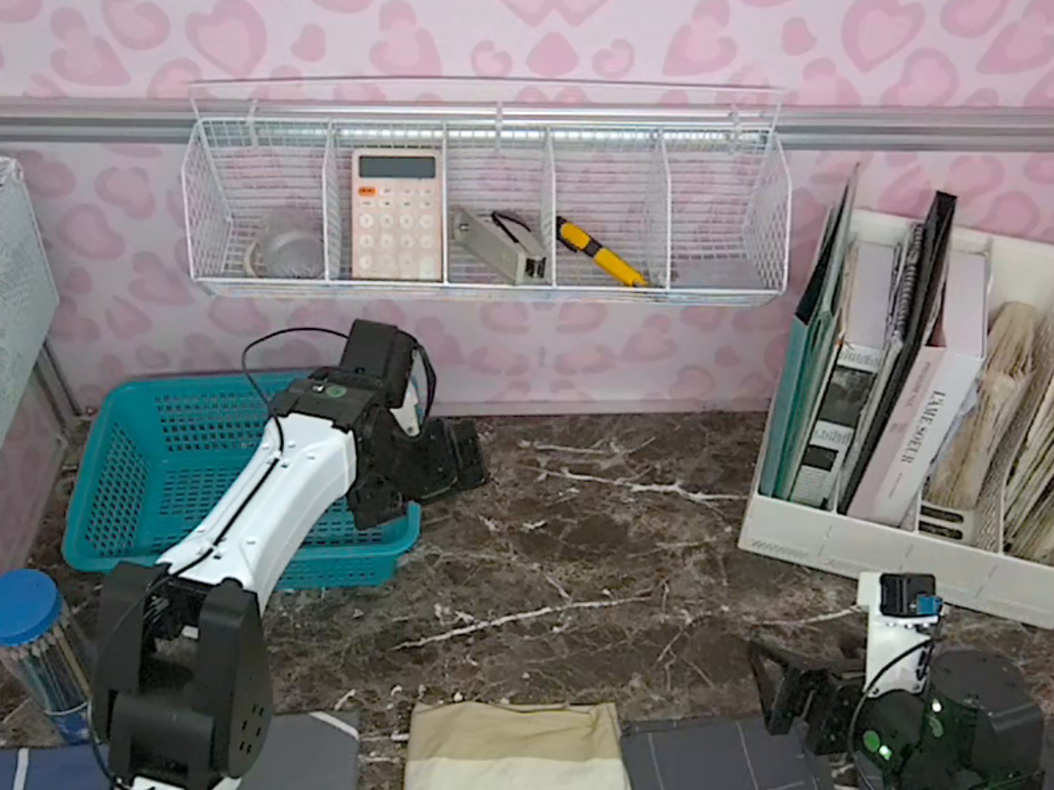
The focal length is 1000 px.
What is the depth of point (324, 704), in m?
0.979
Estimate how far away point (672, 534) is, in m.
1.115
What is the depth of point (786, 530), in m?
1.033
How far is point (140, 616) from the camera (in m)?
0.584
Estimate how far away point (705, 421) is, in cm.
122.5
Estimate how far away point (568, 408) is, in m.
1.268
